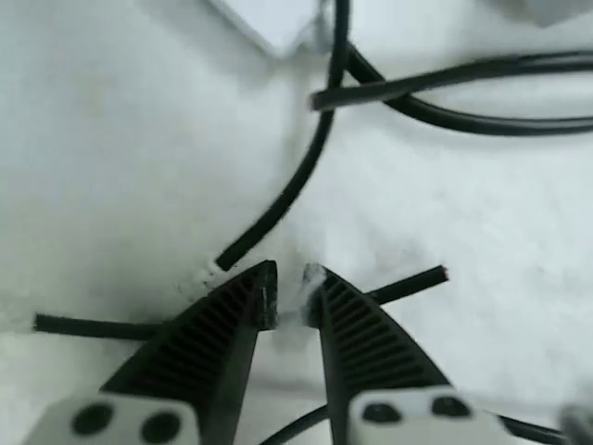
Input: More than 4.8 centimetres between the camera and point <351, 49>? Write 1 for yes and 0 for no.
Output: 1
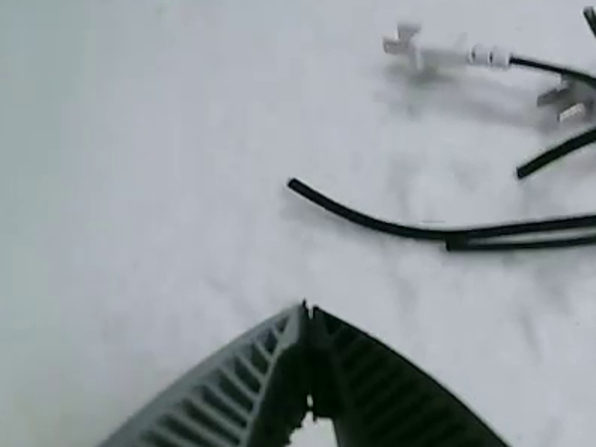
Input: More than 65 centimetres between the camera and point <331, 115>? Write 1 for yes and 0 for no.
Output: 0
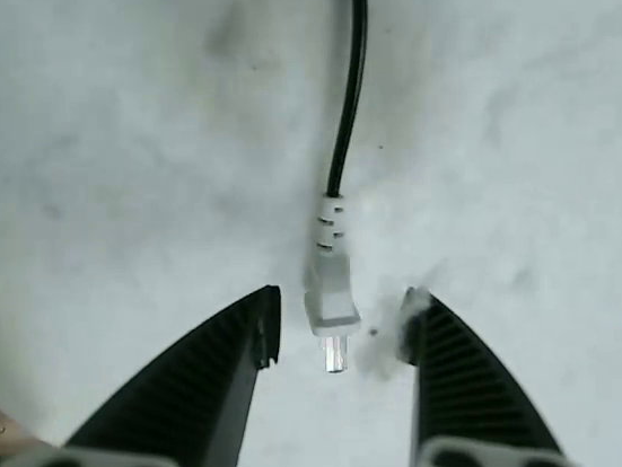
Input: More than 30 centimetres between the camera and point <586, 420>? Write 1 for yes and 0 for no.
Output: 0
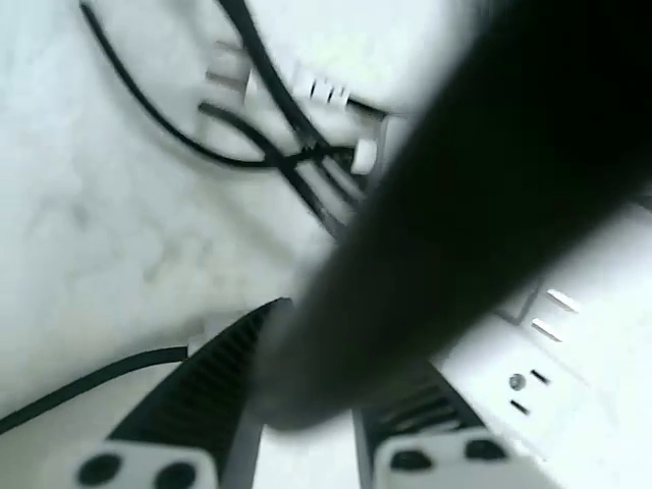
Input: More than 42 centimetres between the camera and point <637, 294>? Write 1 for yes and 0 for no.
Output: 0
